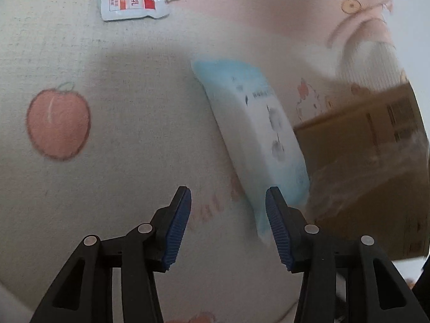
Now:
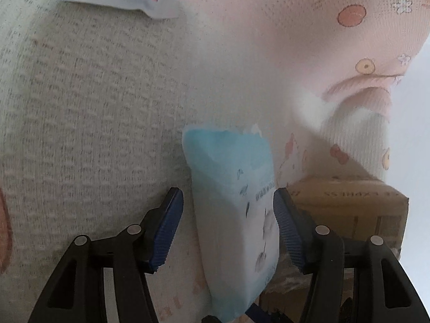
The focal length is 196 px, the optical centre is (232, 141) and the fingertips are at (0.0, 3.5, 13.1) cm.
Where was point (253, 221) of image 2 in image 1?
[256, 111]
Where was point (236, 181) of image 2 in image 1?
[232, 82]
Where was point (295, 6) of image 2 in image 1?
out of view
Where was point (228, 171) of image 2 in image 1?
[225, 77]
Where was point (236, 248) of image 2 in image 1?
[249, 137]
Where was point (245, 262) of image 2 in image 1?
[261, 145]
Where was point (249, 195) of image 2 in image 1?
[246, 92]
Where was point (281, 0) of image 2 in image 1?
out of view
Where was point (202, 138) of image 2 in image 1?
[205, 65]
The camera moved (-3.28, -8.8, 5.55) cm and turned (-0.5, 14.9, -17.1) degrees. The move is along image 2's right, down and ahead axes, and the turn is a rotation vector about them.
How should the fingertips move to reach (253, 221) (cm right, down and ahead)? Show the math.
Match in image 1: (256, 111)
Lens distortion: small
Corrected for the turn = (256, 111) rotated by (0.5, -14.9, 17.1) degrees = (214, 110)
Shift in y = 110 - 221 = -111 px
Pixels from centre = 110 - 141 = -31 px
Depth = (focal length · move down - pixels from centre · move ahead) / shift = (196 · (-8.8) - (-31) · 5.55) / (-111) = (-1724.8 - (-172.05)) / (-111) = -1552.75 / (-111) = 14.0 cm
Right of the camera ≈ 1.6 cm
Down from the camera ≈ 6.1 cm
From the fingertips = (right, down, depth) - fingertips = (1.6, 6.1, 14.0) - (0.0, 3.5, 13.1) = (1.6, 2.6, 0.9) cm
If I closed now, would that point be between the fingertips? no
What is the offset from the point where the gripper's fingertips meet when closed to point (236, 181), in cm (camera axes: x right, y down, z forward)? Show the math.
Match in image 1: (232, 82)
Lens distortion: small
Corrected for the turn = (232, 82) rotated by (0.5, -14.9, 17.1) degrees = (199, 74)
Shift in y = 74 - 181 = -107 px
Pixels from centre = 74 - 141 = -67 px
Depth = (focal length · move down - pixels from centre · move ahead) / shift = (196 · (-8.8) - (-67) · 5.55) / (-107) = (-1724.8 - (-371.85)) / (-107) = -1352.95 / (-107) = 12.6 cm
Right of the camera = (x - centre x) · depth / focal length = (236 - 232) · 12.6 / 196 = 0.3 cm
Down from the camera = (y - centre y) · depth / focal length = (181 - 141) · 12.6 / 196 = 2.6 cm
From the fingertips = (right, down, depth) - fingertips = (0.3, 2.6, 12.6) - (0.0, 3.5, 13.1) = (0.3, -0.9, -0.5) cm
If I closed now, would that point be between the fingertips? yes
